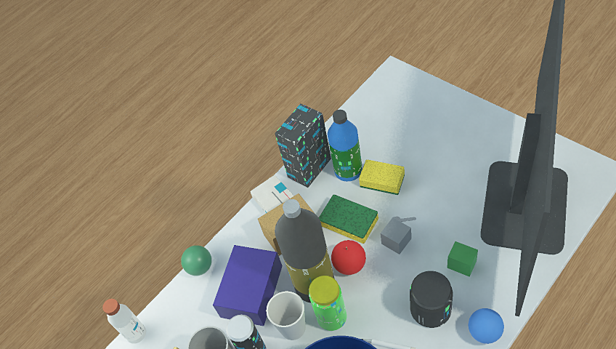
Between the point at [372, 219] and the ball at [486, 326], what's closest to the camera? ball at [486, 326]
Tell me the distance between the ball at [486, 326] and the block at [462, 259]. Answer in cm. 15
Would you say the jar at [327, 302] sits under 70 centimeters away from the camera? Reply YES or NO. NO
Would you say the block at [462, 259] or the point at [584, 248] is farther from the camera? point at [584, 248]
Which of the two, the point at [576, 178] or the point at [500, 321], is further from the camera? point at [576, 178]
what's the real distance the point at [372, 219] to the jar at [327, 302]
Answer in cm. 27
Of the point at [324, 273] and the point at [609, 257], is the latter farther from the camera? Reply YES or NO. YES
